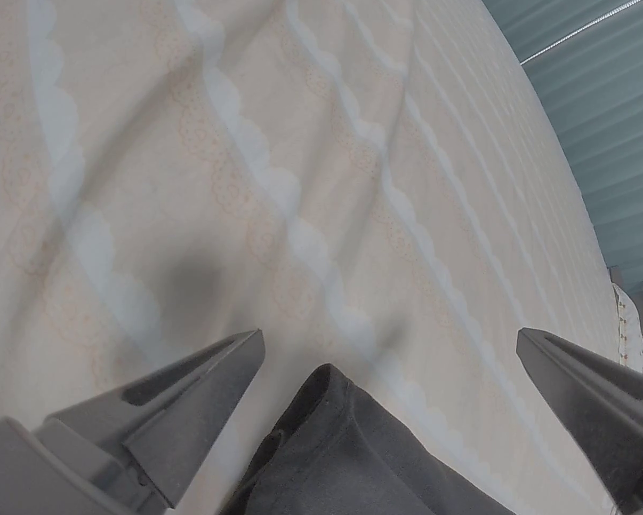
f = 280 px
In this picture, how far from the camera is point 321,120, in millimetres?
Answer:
146 millimetres
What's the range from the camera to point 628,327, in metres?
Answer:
0.745 metres
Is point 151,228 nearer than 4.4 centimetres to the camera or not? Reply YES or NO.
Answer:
NO
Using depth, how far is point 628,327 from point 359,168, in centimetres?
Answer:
146.7 centimetres
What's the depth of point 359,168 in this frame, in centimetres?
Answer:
15.4 centimetres
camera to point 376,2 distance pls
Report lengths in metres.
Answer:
0.206 metres
